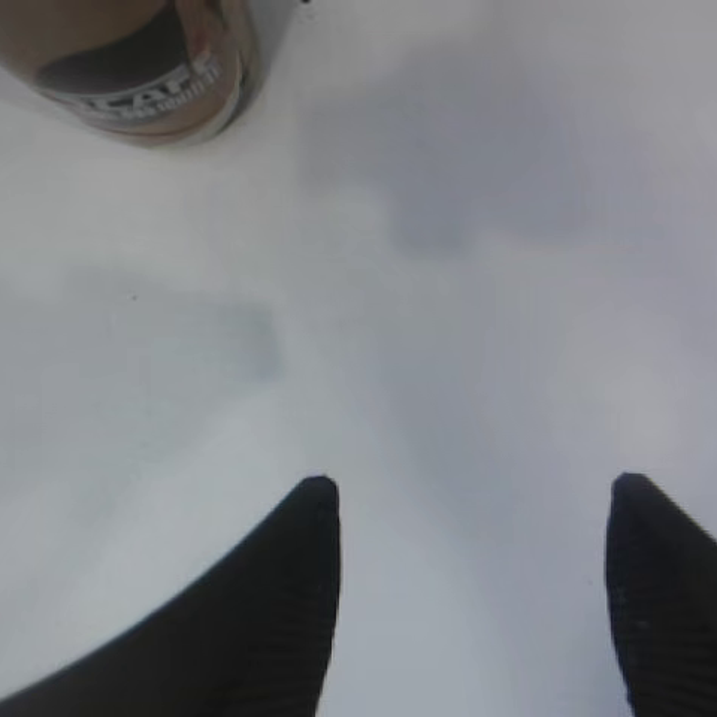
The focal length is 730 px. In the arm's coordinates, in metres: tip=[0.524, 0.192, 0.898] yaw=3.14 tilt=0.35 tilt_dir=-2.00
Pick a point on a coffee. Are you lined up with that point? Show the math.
Coffee: at (135, 61)
Where the gripper would land: (414, 414)
Offset right in the picture ≈ -0.063 m
Offset up in the picture ≈ 0.085 m
Picture right, in the arm's axes = (cos(yaw), sin(yaw)) = (cos(3.14), sin(3.14)) = (-1.000, 0.002)
Picture up, in the arm's axes = (-sin(yaw), cos(yaw)) = (-0.002, -1.000)
Move = offset right · picture right + offset up · picture up = -0.063 · (-1.000, 0.002) + 0.085 · (-0.002, -1.000) = (0.063, -0.085) m
Target = tip + move = (0.524, 0.192) + (0.063, -0.085) = (0.587, 0.107) m
Distance to move = √(0.063² + (-0.085)²) = 0.106 m
Lined up (within 0.02 m)? 0.106 ≥ 0.02, so no
